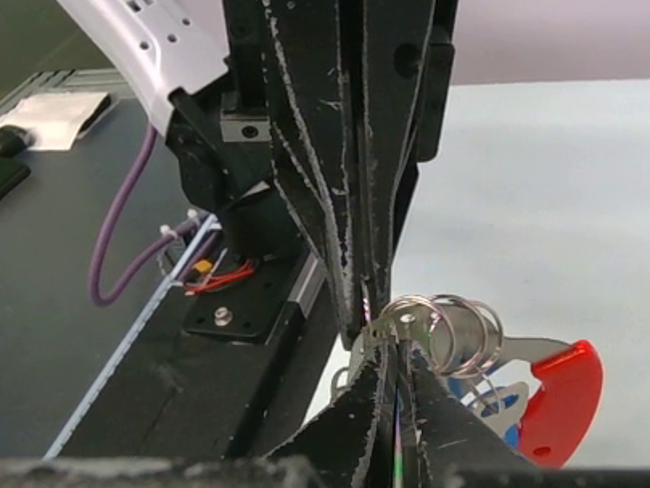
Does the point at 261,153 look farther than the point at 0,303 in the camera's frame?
No

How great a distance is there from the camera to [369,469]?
0.074 m

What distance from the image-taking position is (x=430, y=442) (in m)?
0.083

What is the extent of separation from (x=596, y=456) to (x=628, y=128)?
32.2 cm

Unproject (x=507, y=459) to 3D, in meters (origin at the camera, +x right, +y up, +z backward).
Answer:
(0.023, -0.027, -0.075)

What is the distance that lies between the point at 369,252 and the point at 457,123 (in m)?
0.455

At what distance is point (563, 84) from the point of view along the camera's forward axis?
0.610 m

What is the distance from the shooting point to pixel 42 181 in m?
0.736

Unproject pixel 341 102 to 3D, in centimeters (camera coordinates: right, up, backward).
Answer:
(0.5, 3.9, -17.8)

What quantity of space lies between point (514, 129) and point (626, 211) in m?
0.152

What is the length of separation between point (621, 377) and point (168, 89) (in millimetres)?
339

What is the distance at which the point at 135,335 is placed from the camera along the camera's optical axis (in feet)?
1.655

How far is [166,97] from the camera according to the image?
1.393ft

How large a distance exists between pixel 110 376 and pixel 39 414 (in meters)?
0.055

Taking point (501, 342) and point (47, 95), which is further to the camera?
point (47, 95)

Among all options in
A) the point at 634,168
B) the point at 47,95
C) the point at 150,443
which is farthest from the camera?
the point at 47,95

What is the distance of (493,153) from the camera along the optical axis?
1.832ft

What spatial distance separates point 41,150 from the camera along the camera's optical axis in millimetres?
791

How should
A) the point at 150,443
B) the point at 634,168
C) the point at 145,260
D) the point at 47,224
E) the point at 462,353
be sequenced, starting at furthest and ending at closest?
1. the point at 47,224
2. the point at 145,260
3. the point at 634,168
4. the point at 150,443
5. the point at 462,353

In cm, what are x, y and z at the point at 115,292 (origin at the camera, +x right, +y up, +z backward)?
(-16.8, -4.0, -53.2)

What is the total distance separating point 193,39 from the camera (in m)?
0.443

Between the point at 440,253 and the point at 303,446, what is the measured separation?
411 millimetres
